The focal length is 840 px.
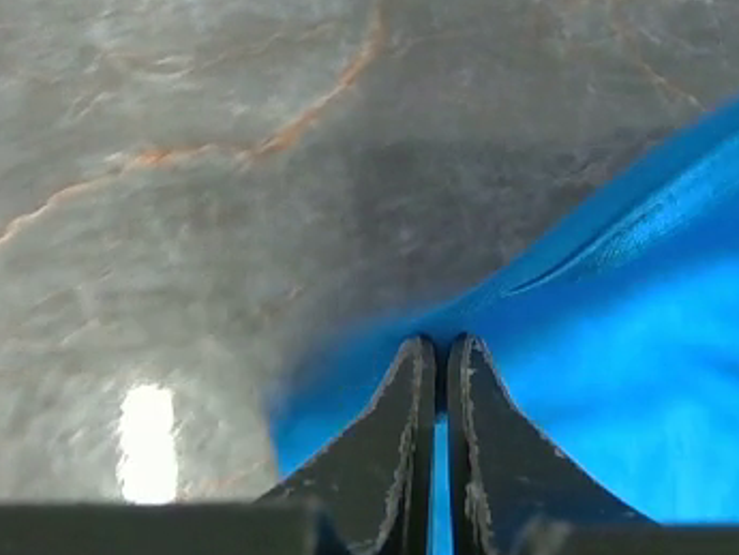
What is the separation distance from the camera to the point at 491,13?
0.344m

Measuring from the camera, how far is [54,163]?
1.078ft

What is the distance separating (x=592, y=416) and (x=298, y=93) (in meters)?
0.174

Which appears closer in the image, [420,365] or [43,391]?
[420,365]

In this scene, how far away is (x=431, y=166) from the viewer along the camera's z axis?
1.123 ft

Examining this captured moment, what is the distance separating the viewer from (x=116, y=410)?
332 mm

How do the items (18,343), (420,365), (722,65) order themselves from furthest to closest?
(722,65) → (18,343) → (420,365)

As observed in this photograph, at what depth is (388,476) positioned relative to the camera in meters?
0.088

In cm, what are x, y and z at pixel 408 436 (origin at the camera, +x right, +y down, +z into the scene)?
(0.5, 1.9, 10.0)

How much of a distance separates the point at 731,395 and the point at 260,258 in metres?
0.201

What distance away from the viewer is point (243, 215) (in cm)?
33.6

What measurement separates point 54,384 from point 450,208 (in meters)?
0.167

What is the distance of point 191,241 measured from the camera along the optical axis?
13.15 inches

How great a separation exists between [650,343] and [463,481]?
0.871 feet

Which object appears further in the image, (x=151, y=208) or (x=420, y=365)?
(x=151, y=208)

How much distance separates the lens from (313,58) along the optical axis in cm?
33.7

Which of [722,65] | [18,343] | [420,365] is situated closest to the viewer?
[420,365]

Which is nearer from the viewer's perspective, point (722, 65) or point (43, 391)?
point (43, 391)

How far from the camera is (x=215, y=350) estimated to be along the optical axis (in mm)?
335

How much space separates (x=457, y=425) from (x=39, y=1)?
0.944ft

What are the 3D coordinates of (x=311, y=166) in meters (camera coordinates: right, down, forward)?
(-0.022, -0.045, 0.338)

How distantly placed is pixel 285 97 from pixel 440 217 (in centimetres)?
7.8

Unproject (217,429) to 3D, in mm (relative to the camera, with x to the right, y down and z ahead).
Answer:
(-58, 59, 336)
